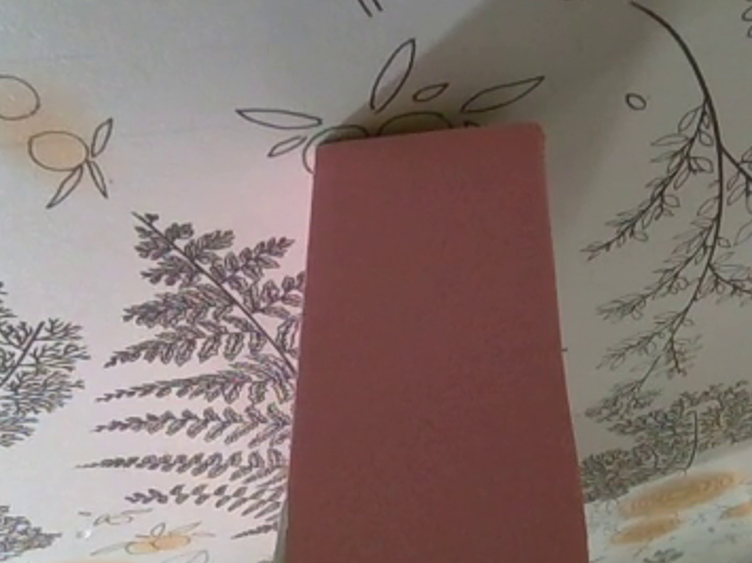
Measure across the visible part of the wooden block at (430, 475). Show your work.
True size ≈ 2.7 cm
Endpoints: (291, 475), (577, 475)
Apparent size = 577 - 291 = 286 px
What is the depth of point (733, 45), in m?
0.103
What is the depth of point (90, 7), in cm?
8.1
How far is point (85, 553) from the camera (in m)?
0.219
